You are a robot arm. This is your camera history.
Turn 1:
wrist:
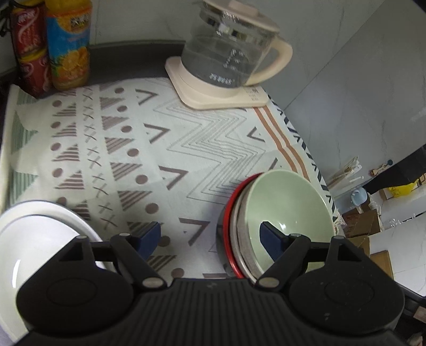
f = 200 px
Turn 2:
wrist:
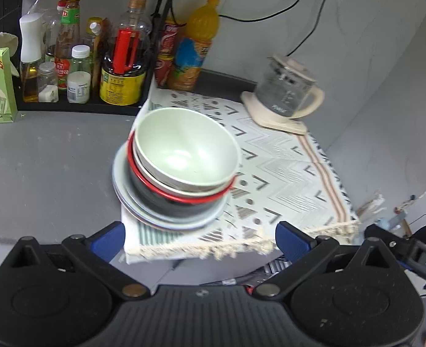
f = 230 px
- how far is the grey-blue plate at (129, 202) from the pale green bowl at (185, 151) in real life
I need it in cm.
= 13.2
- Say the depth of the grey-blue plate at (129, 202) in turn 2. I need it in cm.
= 31.2
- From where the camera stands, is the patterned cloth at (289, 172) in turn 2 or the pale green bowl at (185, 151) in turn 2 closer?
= pale green bowl
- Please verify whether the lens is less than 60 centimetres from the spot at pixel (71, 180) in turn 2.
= Yes.
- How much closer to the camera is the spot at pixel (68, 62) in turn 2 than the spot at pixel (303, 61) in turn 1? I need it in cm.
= 27.3
